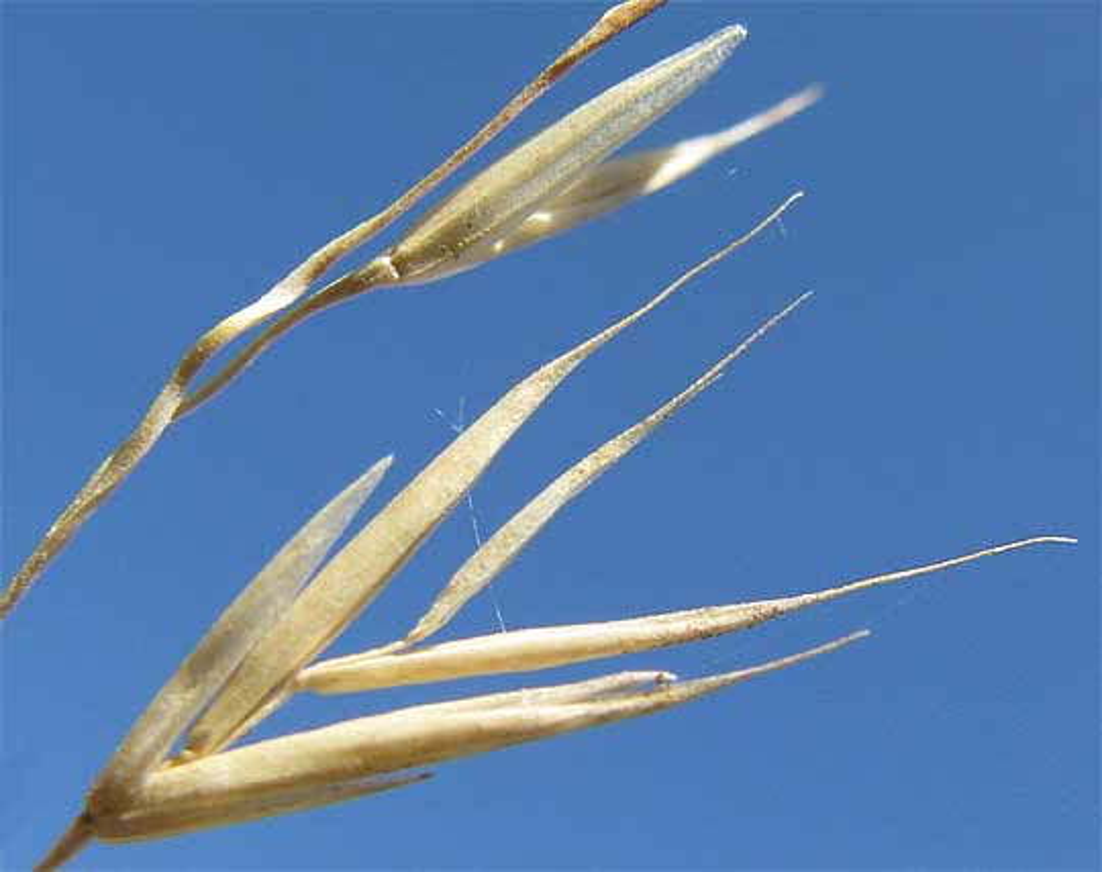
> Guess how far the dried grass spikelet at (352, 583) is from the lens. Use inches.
1.0 in
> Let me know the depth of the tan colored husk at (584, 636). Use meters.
0.026 m
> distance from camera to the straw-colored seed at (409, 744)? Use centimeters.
2.5 cm
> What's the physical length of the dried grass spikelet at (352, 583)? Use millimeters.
12 mm
